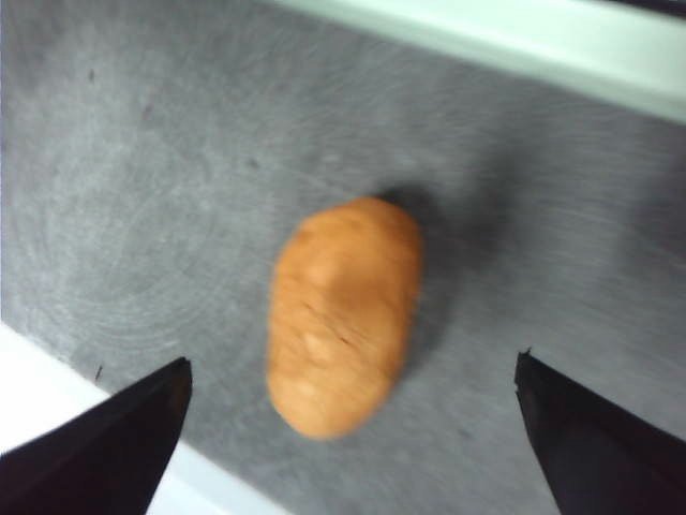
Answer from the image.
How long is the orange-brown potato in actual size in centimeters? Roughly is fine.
9
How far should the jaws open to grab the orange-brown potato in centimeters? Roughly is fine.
5
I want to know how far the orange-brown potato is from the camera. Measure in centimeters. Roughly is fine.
16
